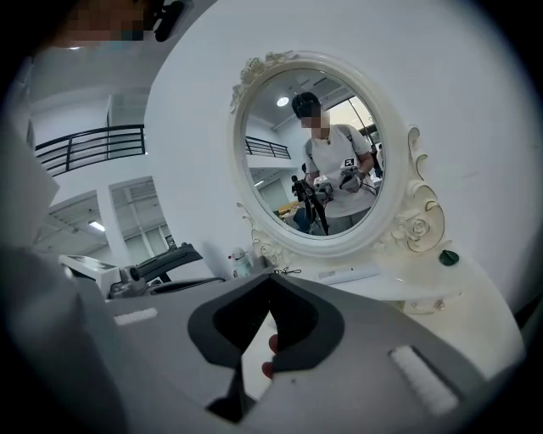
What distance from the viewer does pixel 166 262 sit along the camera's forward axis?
55.4 centimetres

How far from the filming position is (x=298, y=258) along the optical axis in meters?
0.455

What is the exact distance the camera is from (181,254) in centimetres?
64.5

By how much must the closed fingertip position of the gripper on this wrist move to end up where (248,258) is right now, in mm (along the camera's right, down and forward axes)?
(-108, 169, 496)

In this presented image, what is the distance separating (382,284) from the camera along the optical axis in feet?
0.755

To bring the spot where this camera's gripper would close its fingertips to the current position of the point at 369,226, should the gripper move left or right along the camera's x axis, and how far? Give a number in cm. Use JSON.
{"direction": "right", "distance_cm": 26.7}

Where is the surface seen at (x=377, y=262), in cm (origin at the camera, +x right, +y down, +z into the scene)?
(29.4, 13.9, 28.6)

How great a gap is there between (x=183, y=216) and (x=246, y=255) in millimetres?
842

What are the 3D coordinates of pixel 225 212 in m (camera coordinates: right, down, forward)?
(-0.240, -0.003, 0.639)

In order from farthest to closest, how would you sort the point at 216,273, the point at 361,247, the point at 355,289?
the point at 216,273 > the point at 361,247 > the point at 355,289

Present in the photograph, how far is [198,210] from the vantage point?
32.57 inches

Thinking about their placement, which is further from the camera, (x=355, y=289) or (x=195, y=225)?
(x=195, y=225)

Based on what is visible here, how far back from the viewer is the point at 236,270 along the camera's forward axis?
59.0 cm

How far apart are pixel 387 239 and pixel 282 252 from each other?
1.153ft

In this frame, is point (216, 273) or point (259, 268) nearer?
point (259, 268)

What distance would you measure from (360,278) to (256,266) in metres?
0.397

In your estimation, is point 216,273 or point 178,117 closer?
point 178,117

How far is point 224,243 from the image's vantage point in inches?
29.59

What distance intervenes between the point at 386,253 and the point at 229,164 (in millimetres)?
615

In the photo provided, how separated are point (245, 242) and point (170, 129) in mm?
1138

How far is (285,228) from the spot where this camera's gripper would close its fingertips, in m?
0.370

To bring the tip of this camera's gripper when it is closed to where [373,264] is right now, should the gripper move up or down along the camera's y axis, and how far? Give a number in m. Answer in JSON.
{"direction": "down", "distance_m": 0.090}

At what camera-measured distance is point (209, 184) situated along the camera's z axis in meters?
0.652

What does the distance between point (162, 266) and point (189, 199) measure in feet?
1.687

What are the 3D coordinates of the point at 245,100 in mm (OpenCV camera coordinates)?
(-94, -406, 371)

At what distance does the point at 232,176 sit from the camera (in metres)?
0.504

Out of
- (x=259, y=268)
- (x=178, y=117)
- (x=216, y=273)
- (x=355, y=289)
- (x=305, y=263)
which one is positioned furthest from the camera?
(x=216, y=273)
